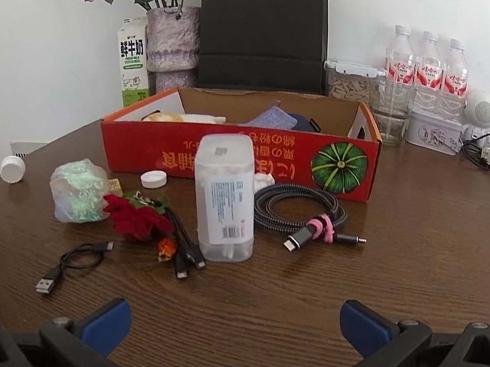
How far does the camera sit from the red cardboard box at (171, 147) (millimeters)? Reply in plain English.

The camera is separated from the red cardboard box at (171, 147) by 353 millimeters.

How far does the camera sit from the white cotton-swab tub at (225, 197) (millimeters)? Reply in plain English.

The camera is separated from the white cotton-swab tub at (225, 197) by 218 millimeters.

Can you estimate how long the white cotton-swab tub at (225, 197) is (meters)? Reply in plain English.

Taking its longest dimension, the white cotton-swab tub at (225, 197) measures about 0.101 meters.

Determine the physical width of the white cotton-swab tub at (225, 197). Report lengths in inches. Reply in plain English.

The white cotton-swab tub at (225, 197) is approximately 1.6 inches in width.

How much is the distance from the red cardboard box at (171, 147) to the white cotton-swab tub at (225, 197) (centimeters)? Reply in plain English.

The estimated distance from the white cotton-swab tub at (225, 197) to the red cardboard box at (171, 147) is 16.6 centimeters.

